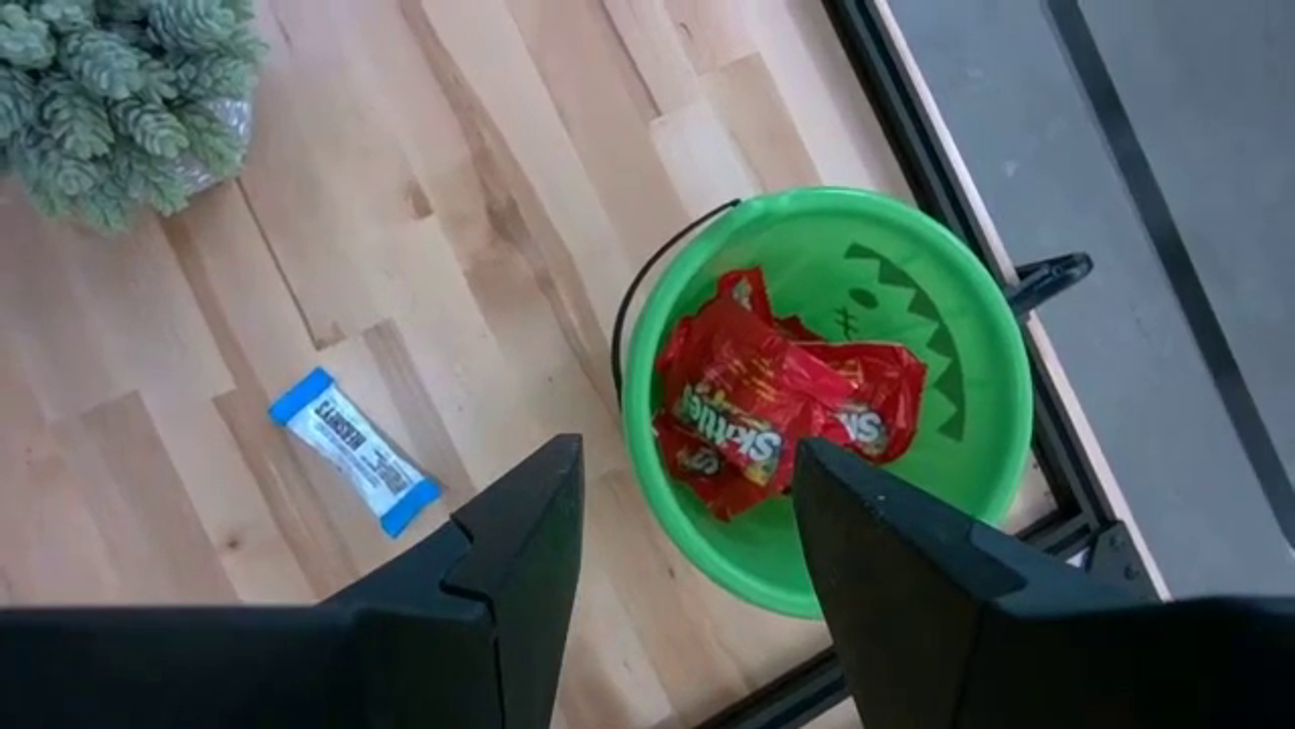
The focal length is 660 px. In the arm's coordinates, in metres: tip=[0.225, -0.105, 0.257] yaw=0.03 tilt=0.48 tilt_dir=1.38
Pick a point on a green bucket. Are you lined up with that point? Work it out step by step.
Green bucket: pixel (871, 270)
Where the gripper would land: (631, 451)
Offset right in the picture ≈ 0.113 m
Offset up in the picture ≈ 0.081 m
Picture right, in the arm's axes = (cos(yaw), sin(yaw)) = (cos(0.03), sin(0.03)) = (1.000, 0.030)
Picture up, in the arm's axes = (-sin(yaw), cos(yaw)) = (-0.030, 1.000)
Move = offset right · picture right + offset up · picture up = 0.113 · (1.000, 0.030) + 0.081 · (-0.030, 1.000) = (0.111, 0.084) m
Goal = tip + move = (0.225, -0.105) + (0.111, 0.084) = (0.336, -0.021) m
Length of the move = √(0.111² + 0.084²) = 0.139 m
Lined up (within 0.02 m)? 0.139 ≥ 0.02, so no
